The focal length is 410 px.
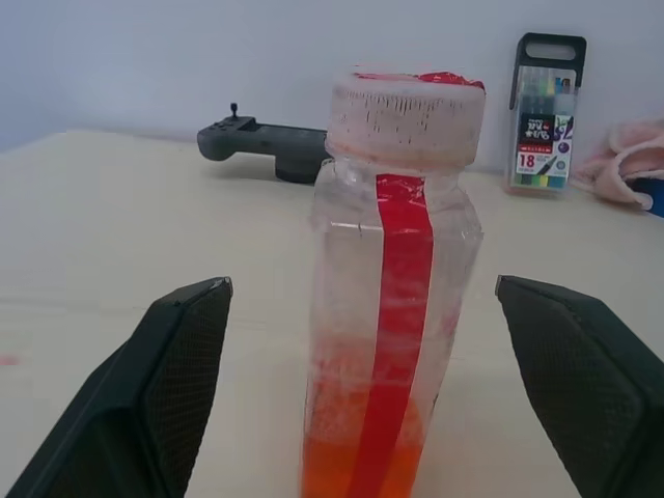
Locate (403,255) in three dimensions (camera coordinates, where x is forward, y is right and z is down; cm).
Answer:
(9.1, 1.6, 0.1)

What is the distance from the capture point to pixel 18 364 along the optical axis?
21.0 cm

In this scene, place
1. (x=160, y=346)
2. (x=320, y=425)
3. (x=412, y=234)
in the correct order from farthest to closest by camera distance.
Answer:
(x=320, y=425), (x=412, y=234), (x=160, y=346)

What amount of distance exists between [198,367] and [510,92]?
0.570 metres

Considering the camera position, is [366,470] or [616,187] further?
[616,187]

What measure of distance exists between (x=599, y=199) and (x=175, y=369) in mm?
578

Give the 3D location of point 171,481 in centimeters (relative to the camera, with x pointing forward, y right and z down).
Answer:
(6.5, -2.6, 3.7)

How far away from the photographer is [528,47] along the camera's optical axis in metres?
0.498

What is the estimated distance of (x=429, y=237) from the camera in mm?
88

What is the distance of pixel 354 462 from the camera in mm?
127

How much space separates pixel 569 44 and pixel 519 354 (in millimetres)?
546

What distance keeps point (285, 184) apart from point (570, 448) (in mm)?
430

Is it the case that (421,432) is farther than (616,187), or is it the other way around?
(616,187)

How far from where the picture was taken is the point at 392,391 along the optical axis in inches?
4.41

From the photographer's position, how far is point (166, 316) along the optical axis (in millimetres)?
72

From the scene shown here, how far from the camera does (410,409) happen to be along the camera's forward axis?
0.381 feet

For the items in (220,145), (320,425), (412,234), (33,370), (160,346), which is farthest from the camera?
(220,145)

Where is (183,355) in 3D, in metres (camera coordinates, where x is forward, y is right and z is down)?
(0.070, -0.026, 0.018)

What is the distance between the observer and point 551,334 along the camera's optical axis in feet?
0.257

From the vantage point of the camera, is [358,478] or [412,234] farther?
[358,478]

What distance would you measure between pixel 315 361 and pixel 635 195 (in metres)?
0.497

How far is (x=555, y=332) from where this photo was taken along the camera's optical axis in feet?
0.251
